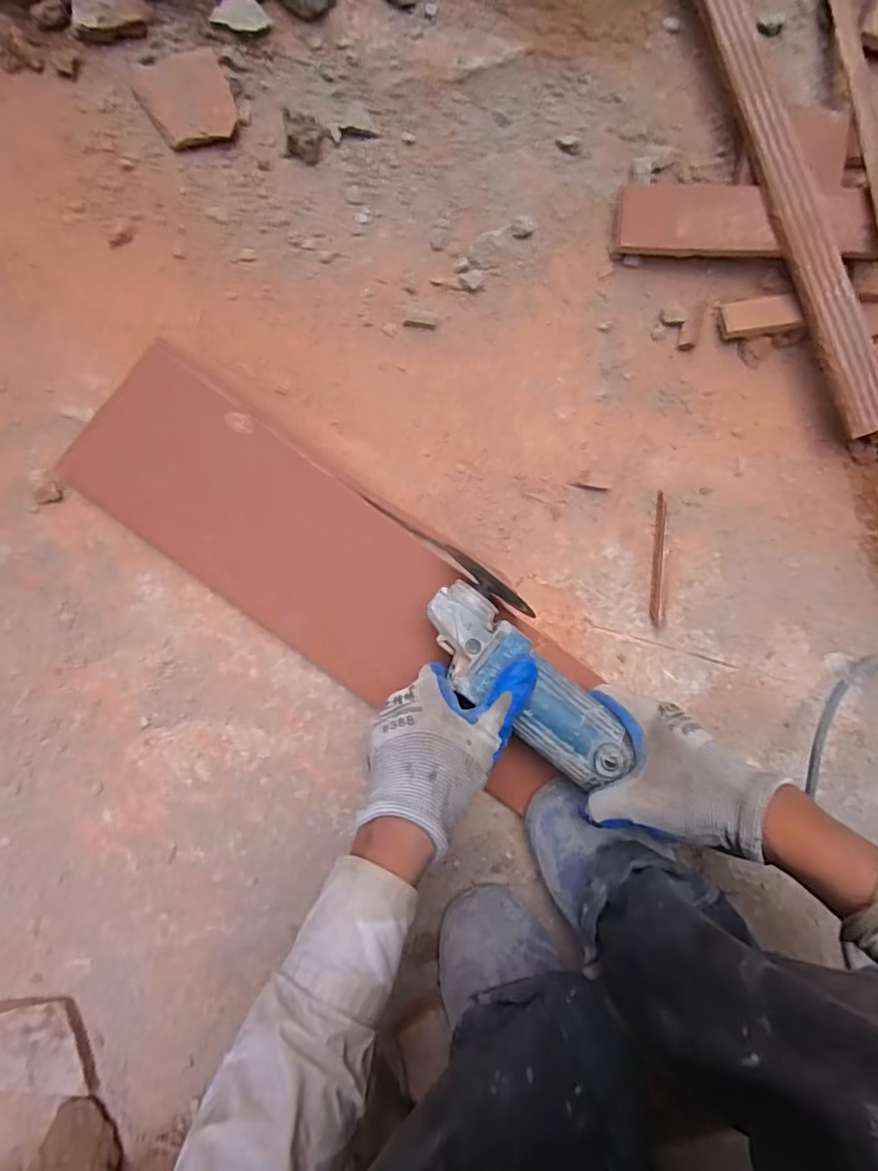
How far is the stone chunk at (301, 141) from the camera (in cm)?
50.1
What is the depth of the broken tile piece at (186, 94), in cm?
50.2
